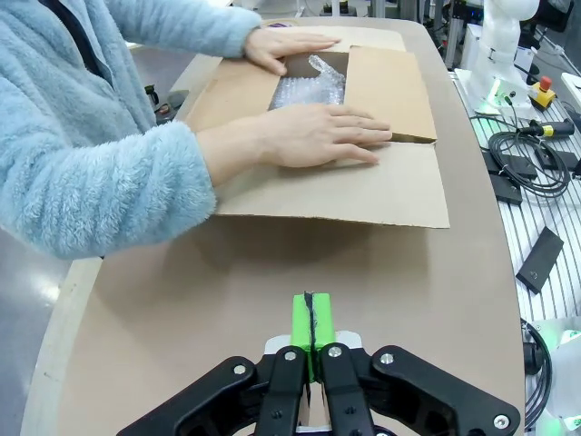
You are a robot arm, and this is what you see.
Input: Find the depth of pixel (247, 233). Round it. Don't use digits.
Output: eighteen inches
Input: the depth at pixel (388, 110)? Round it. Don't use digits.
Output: seventeen inches
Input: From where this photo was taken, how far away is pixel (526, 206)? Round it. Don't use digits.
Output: twenty-three inches
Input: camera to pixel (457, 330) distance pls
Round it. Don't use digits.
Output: fourteen inches
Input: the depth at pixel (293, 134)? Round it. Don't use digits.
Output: thirteen inches
